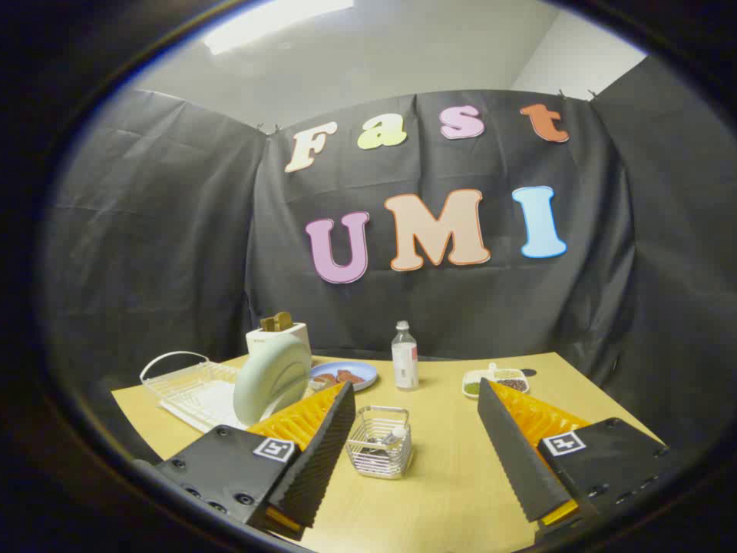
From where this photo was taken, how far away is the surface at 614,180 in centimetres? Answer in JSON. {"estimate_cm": 54.6}
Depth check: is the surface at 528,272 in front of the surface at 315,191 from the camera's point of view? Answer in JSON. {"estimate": true}
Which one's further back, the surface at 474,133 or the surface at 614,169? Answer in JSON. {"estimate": "surface at 474,133"}
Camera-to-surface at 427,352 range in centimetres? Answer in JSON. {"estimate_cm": 91.2}
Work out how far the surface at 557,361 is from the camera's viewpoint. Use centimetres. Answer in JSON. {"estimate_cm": 54.5}
